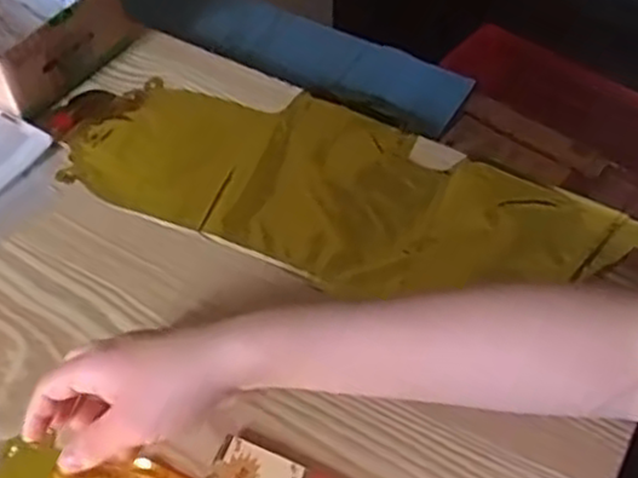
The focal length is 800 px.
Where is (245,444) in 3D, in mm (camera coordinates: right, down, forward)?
(-42, 118, 471)

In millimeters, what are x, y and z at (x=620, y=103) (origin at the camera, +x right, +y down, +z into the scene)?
(412, -185, 1074)

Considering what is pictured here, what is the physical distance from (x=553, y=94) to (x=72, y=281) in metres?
0.789

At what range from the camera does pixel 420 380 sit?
1.368 feet

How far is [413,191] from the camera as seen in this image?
22.99 inches

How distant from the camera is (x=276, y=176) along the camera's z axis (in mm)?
605

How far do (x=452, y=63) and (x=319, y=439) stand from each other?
0.799 meters

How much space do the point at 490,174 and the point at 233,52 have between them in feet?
0.915

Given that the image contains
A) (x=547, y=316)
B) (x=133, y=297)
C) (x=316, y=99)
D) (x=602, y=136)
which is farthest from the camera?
(x=602, y=136)

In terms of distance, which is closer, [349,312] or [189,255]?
[349,312]

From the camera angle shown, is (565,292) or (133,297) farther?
(133,297)

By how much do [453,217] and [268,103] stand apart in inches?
7.43

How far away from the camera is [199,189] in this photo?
1.960ft

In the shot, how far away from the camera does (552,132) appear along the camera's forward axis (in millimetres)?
1155

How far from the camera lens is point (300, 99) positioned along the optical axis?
656 millimetres

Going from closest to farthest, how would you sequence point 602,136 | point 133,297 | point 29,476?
1. point 29,476
2. point 133,297
3. point 602,136

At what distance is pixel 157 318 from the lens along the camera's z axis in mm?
533

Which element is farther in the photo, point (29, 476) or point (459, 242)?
point (459, 242)

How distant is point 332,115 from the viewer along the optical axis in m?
0.648

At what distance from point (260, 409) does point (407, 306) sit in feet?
0.434

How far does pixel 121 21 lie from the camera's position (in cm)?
68.3

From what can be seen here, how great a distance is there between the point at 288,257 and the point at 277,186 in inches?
2.52

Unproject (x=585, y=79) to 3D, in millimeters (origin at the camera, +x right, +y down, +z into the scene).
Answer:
(371, -222, 1092)
